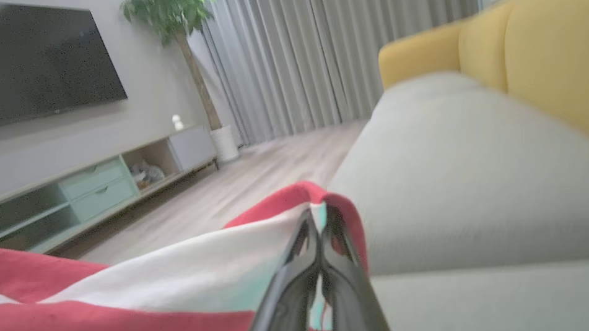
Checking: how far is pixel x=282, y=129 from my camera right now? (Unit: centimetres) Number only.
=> 391.4
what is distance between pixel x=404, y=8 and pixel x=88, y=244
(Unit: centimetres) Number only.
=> 340.4
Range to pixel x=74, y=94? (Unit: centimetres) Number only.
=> 229.6
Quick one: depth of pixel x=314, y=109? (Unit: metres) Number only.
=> 3.701
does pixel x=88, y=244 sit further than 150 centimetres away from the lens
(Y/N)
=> Y.
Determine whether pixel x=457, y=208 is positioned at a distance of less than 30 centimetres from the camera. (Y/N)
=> N.
